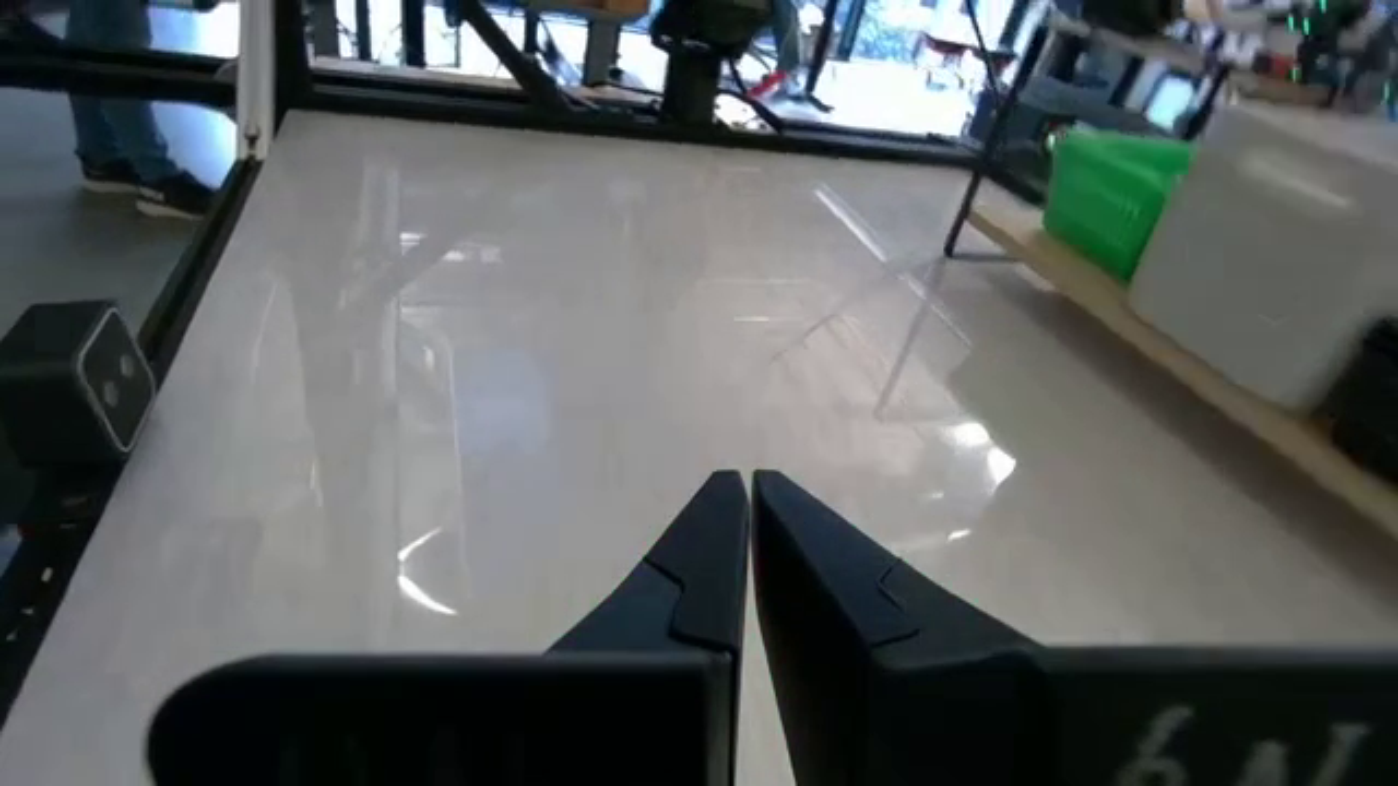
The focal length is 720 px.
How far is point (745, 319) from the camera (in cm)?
44.8
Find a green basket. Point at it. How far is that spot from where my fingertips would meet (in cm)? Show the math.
Where the fingertips would meet: at (767, 519), depth ≈ 10.9 cm
Green basket: at (1119, 171), depth ≈ 49.1 cm
Forward = object depth − fingertip depth = 49.1 − 10.9 = 38.2 cm
Right of the fingertips ≈ 28.1 cm
Down from the fingertips ≈ -17.5 cm
Total distance = √(forward² + right² + down²) = √(38.2² + 28.1² + (-17.5)²) = 50.5 cm
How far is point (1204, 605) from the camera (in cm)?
31.6
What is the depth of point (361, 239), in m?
0.443
